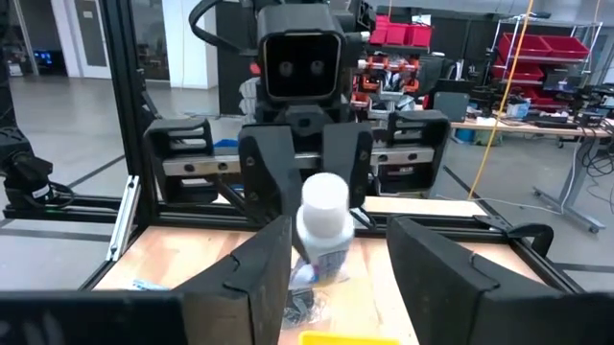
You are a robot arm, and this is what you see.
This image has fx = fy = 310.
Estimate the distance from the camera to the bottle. In camera coordinates, the bottle has a depth of 4.5 inches.
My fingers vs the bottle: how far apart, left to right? Lining my fingers up with the bottle takes a sideways move of 0.2 inches to the left.
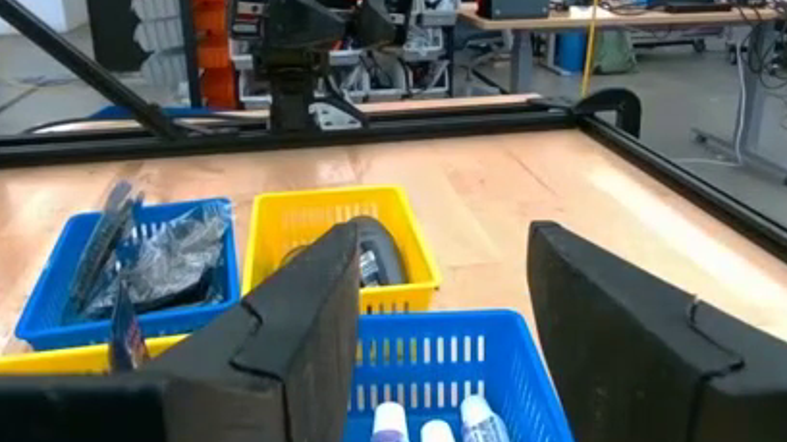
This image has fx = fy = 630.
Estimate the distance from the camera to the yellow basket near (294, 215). In camera coordinates, the yellow basket near (294, 215) has a depth of 18.9 inches.
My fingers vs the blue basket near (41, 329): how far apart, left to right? Lining my fingers up with the blue basket near (41, 329) takes a sideways move of 7.8 inches to the left.
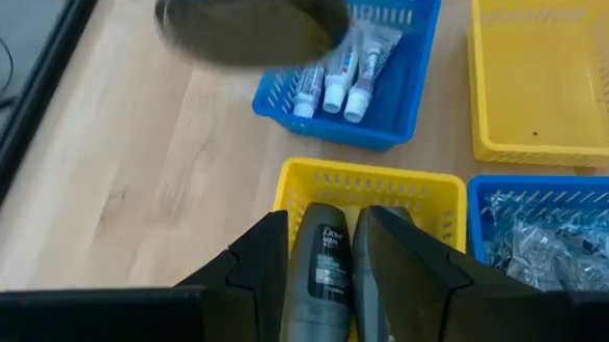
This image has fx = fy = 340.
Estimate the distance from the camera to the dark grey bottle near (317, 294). In camera coordinates, the dark grey bottle near (317, 294) has a depth of 8.0 inches.
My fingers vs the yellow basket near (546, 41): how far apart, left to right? Lining my fingers up with the yellow basket near (546, 41) takes a sideways move of 7.9 inches to the right.
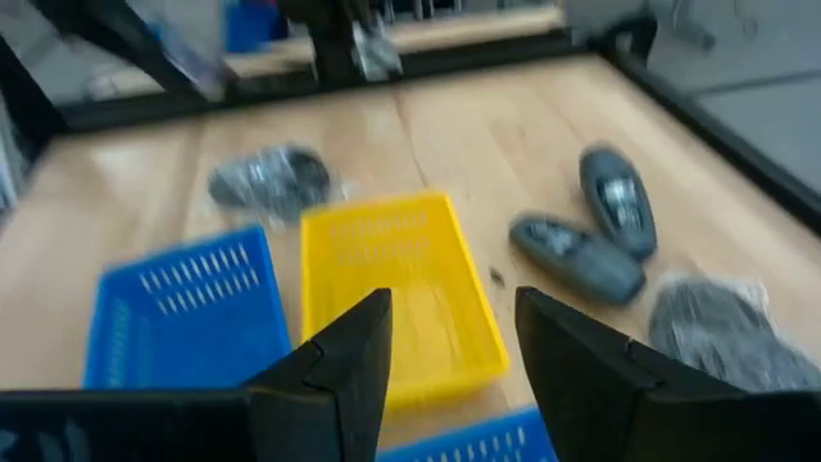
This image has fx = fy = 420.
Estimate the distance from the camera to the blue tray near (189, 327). In camera coordinates, the blue tray near (189, 327) has a depth of 12.5 inches.
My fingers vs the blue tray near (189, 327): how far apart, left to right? Lining my fingers up with the blue tray near (189, 327) takes a sideways move of 7.2 inches to the left.
